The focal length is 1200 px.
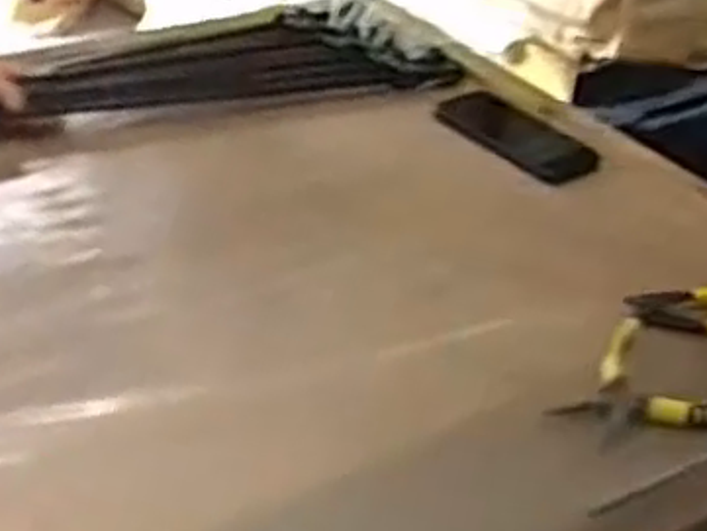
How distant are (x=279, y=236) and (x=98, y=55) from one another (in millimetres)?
304

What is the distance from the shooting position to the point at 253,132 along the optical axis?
1.187 metres

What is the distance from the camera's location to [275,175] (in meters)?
1.139

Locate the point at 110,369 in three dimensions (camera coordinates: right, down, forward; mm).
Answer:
(-169, 72, 825)

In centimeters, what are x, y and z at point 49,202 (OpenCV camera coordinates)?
(-25.7, -5.3, 100.8)

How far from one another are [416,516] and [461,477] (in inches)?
1.79

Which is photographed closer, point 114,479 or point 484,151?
point 114,479

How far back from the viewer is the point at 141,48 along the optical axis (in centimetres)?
125.2

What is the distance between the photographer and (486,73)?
1268mm

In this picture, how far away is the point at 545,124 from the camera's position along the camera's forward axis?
1.219m

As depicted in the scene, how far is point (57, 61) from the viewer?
117.7 centimetres

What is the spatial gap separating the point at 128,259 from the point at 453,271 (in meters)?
0.286

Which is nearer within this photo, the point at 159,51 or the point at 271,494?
the point at 271,494

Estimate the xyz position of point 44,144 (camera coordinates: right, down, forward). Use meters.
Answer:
(-0.278, -0.109, 1.069)

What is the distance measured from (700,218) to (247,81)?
1.527 ft

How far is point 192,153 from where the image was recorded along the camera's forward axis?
113.2 centimetres

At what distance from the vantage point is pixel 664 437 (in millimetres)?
825

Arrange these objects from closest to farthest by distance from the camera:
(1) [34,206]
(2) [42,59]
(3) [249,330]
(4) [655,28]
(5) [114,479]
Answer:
(5) [114,479], (3) [249,330], (1) [34,206], (2) [42,59], (4) [655,28]

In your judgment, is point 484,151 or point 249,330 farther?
point 484,151

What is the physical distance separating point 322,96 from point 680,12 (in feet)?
2.766

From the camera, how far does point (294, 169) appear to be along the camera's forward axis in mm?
1156

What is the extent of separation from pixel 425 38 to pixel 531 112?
15.3cm

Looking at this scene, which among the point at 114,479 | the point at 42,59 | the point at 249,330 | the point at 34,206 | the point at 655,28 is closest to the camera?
the point at 114,479
